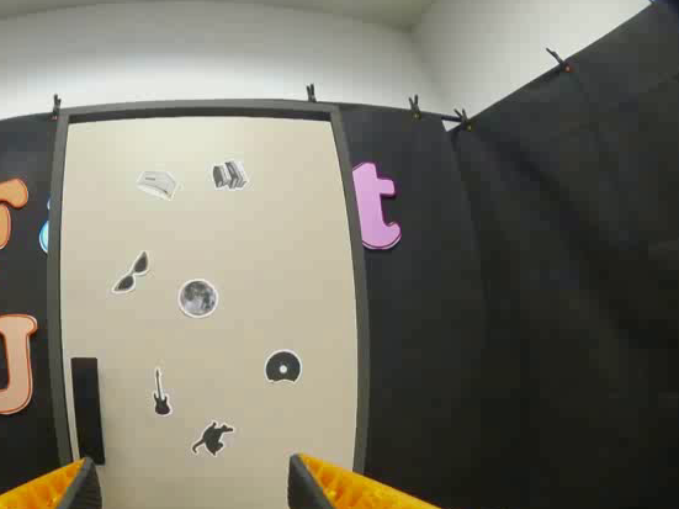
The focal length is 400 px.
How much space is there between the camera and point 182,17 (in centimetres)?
159.9

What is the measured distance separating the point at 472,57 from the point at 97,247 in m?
2.11

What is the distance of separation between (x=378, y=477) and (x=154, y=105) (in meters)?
1.15

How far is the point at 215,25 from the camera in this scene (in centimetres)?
164.6

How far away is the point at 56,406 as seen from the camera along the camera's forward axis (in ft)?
1.07

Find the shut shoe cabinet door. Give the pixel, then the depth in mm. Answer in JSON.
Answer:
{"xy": [208, 354], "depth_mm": 409}

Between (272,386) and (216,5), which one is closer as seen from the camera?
(272,386)

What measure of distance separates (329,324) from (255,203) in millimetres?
185

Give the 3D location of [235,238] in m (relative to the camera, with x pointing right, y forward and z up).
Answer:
(-0.118, 0.453, 0.022)

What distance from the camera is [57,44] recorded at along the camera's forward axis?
51.16 inches

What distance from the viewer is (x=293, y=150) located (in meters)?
0.52

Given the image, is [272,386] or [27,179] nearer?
[272,386]

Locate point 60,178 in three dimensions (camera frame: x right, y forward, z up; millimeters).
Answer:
(-317, 388, 116)

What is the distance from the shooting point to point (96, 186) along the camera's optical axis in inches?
15.97

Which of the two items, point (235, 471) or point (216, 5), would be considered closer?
point (235, 471)

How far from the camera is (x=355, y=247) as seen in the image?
1.664 feet

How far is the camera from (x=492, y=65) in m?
1.70

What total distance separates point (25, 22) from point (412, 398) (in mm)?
2520
